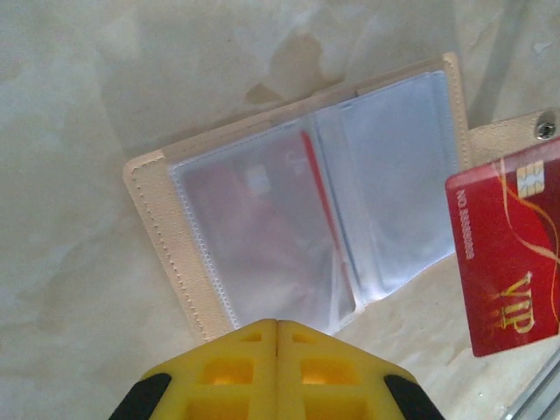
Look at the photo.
**What distance is the tan card holder at (149, 219) from the camera at? Give it in cm.**
roughly 12.7 cm

**distance from pixel (267, 25) to the tan card holder at (149, 219)? Give it in cm.**
roughly 8.7 cm

**How much distance lies between pixel (546, 276) and pixel (464, 202), point to point? Give it in cm.**
roughly 4.8 cm

**How much distance separates the camera from pixel (464, 202)? Give it in cm.**
roughly 11.1 cm

**Let me know the depth of pixel (267, 25). Give it in cm.**
roughly 13.2 cm

**distance camera pixel (360, 278)
Give it in cm.**
roughly 16.3 cm

**Estimate the camera's range to pixel (299, 118). Give it in cm.**
roughly 14.4 cm

